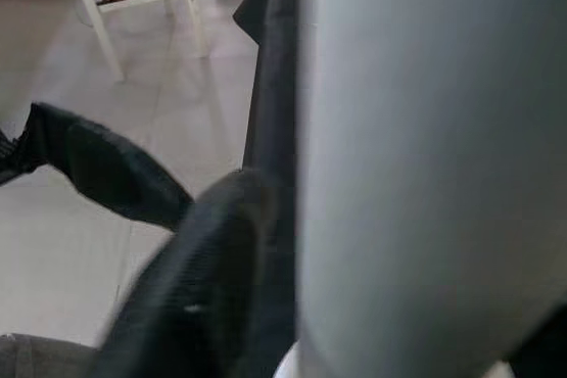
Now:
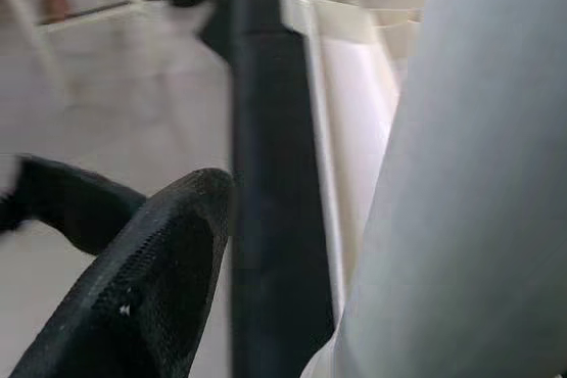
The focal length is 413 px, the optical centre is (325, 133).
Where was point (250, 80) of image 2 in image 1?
[274, 60]
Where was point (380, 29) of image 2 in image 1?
moved
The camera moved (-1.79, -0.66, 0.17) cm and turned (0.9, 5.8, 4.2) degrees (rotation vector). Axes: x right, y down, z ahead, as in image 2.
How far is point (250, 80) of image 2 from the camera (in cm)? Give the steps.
Same point in image 1: (274, 60)
Lens distortion: small
Corrected for the turn = (274, 60) rotated by (-0.9, -5.8, -4.2) degrees = (226, 71)
Shift in x = 226 - 250 = -24 px
Pixels from centre = 226 - 325 = -99 px
Depth = (focal length * move right - pixels from centre * move ahead) / shift = (413 * (-1.79) - (-99) * 0.17) / (-24) = (-739.27 - (-16.83)) / (-24) = -722.44 / (-24) = 30.1 cm
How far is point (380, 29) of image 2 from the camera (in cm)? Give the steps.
Same point in image 1: it moved, so can't triangulate
Estimated depth ≈ 29.7 cm
